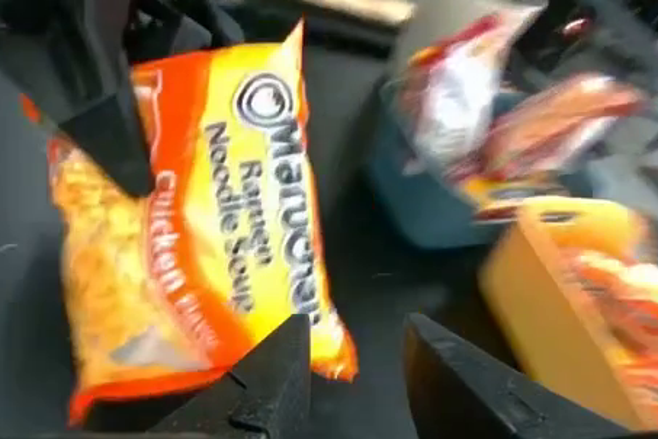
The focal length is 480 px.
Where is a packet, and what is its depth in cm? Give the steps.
Pixel: (195, 268)
Endpoints: (66, 243), (315, 204)
Size in pixels = sqrt((315 - 66)**2 + (243 - 204)**2) = 252 px
Actual size ~ 10.0 cm
Distance = focal length * actual size / size in pixels = 480 * 10.0 / 252 = 19.0 cm
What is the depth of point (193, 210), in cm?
17.9
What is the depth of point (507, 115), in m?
0.434
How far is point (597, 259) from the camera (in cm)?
33.3
